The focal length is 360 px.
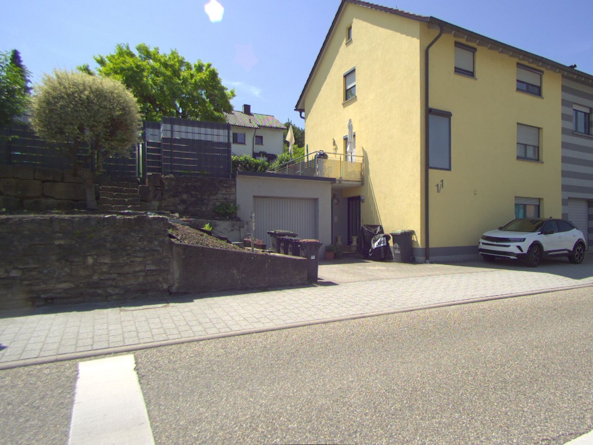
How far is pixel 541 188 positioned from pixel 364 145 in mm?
7972

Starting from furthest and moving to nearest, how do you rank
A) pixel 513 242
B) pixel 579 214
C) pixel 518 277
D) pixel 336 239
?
pixel 579 214, pixel 336 239, pixel 513 242, pixel 518 277

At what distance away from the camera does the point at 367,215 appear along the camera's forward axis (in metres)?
14.5

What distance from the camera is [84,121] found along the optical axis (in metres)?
7.86

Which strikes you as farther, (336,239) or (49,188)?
(336,239)

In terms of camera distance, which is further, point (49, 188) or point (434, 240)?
point (434, 240)

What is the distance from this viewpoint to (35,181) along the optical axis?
32.3ft

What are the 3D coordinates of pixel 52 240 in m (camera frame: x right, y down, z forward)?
(-3.78, 0.27, 5.89)

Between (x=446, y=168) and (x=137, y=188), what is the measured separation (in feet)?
33.0

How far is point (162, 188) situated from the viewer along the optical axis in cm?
1110

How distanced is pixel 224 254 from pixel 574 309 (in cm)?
642

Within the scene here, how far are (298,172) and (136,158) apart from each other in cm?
608

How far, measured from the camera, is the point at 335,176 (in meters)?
14.4

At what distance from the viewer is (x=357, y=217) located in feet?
49.3

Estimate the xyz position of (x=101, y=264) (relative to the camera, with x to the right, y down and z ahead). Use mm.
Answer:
(-3200, 658, 6183)

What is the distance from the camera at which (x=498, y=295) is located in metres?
7.10

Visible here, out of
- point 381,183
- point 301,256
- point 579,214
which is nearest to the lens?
point 301,256

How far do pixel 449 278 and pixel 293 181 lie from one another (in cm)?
623

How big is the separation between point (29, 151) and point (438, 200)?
40.7ft

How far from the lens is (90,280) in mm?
6095

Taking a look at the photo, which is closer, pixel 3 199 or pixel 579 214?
pixel 3 199

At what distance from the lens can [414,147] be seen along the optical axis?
12.1m

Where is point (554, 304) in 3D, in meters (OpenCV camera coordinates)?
(4.85, 1.48, 6.59)
